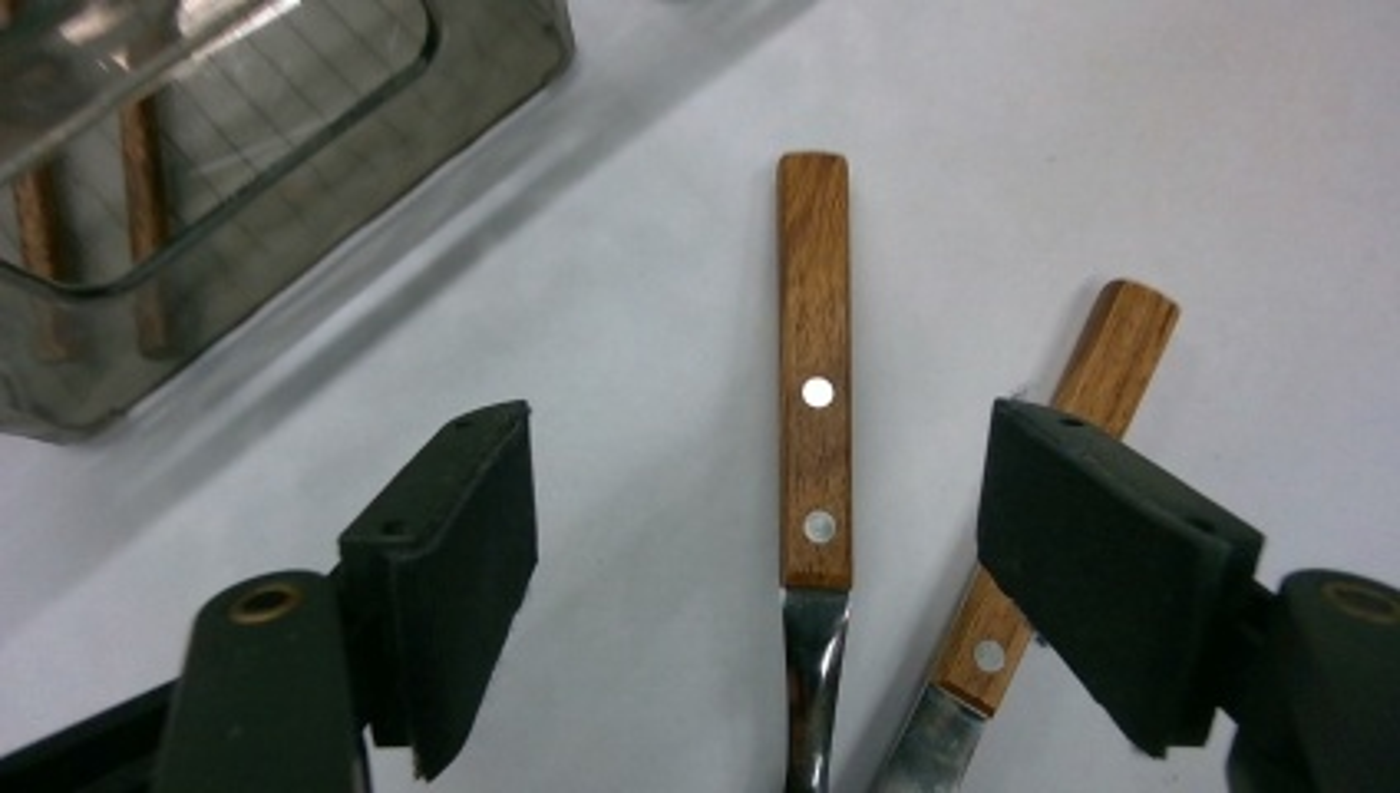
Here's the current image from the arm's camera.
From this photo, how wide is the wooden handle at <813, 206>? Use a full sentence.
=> The wooden handle at <813, 206> is roughly 1.4 cm across.
